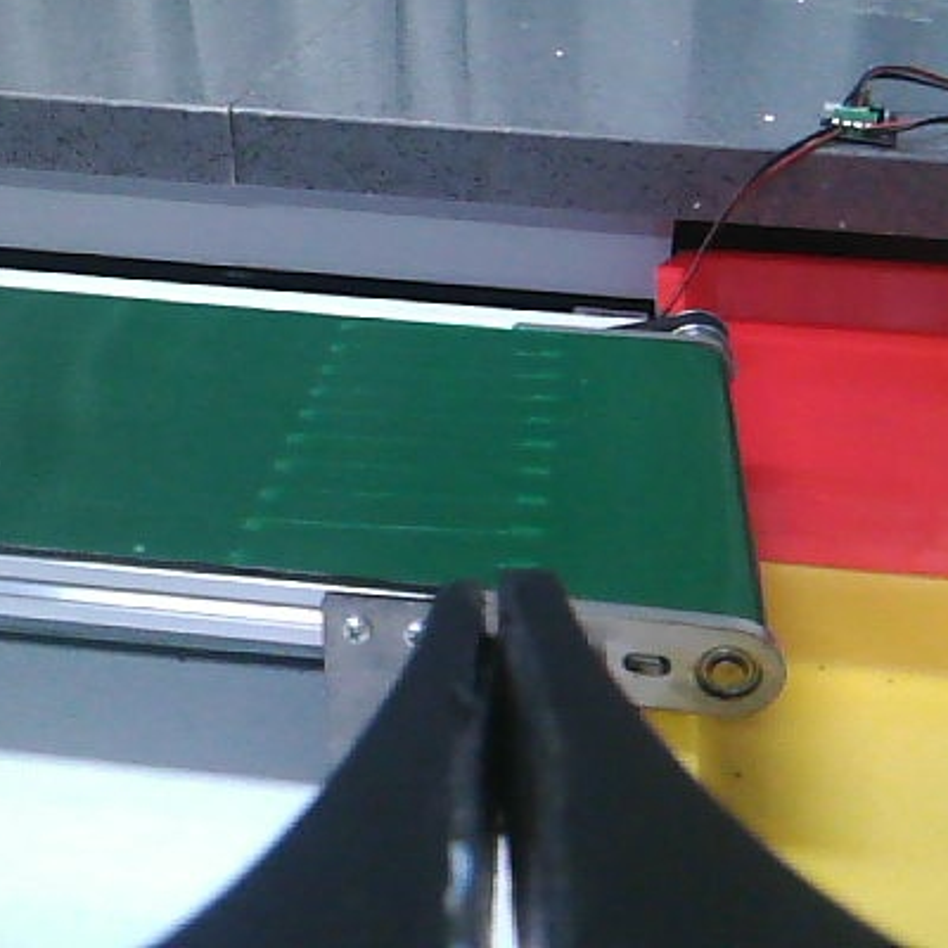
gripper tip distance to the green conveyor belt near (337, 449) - 237 mm
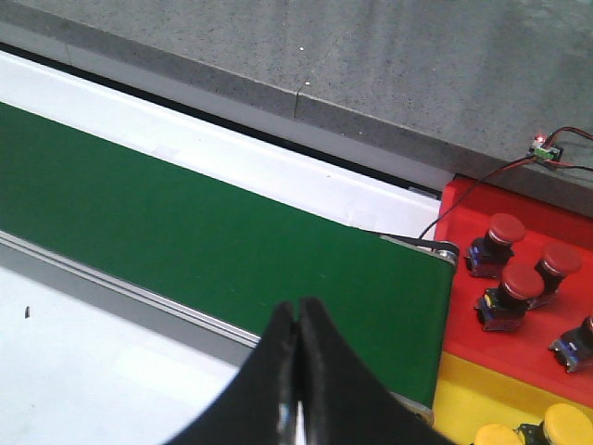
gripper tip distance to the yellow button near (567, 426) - 331 mm
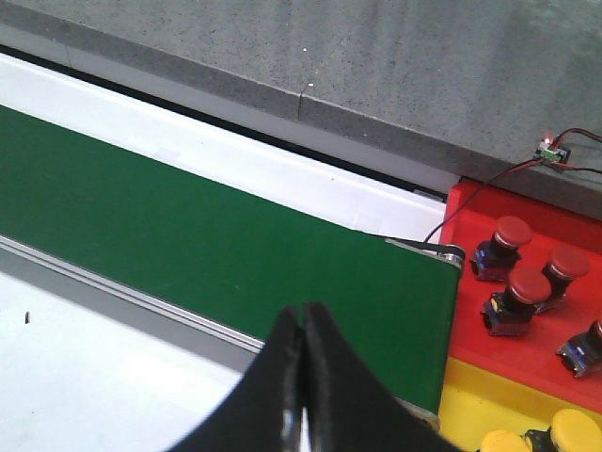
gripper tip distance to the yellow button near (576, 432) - 331 mm
